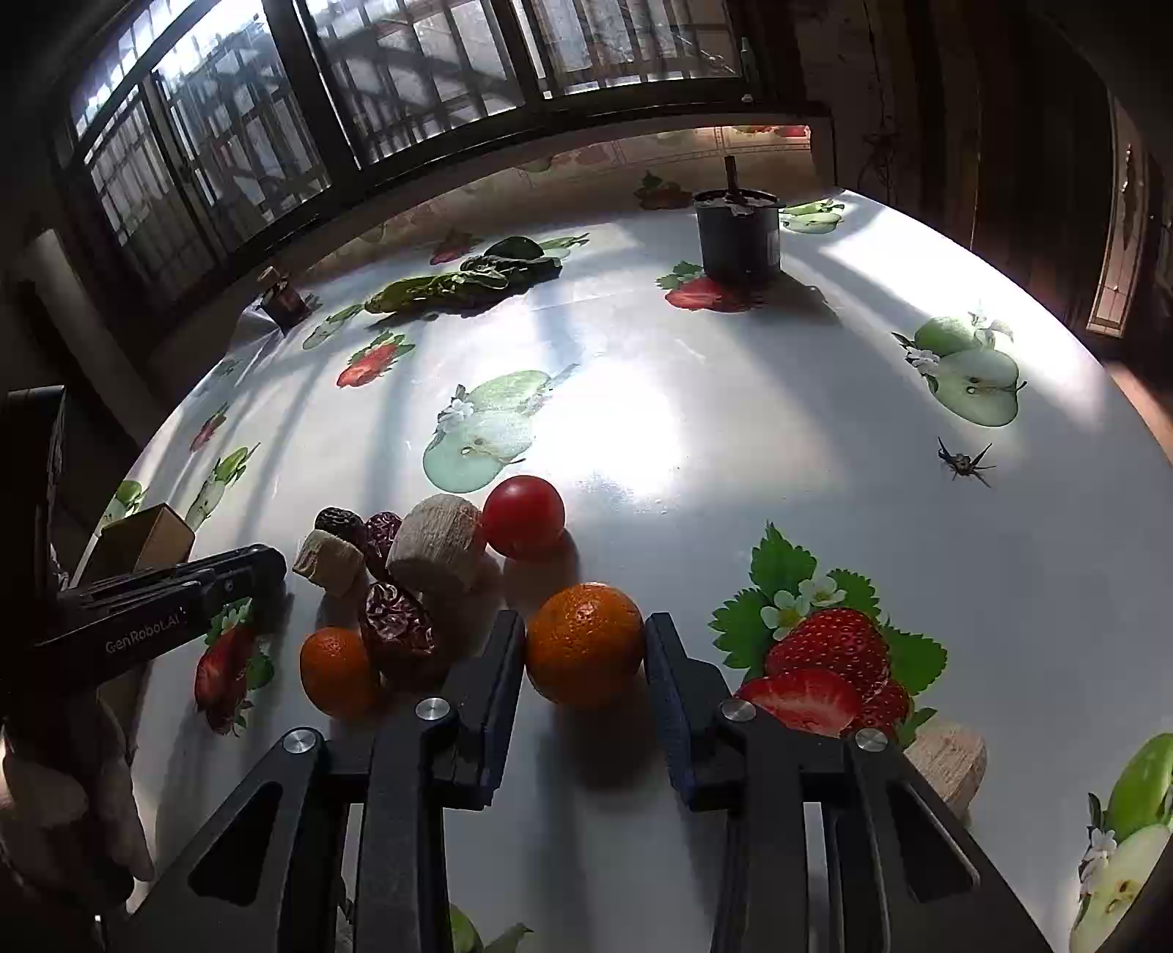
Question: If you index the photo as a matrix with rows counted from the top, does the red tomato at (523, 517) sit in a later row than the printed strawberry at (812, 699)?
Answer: no

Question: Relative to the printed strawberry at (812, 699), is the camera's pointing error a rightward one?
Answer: no

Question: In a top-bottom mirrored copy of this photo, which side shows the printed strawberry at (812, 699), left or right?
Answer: right

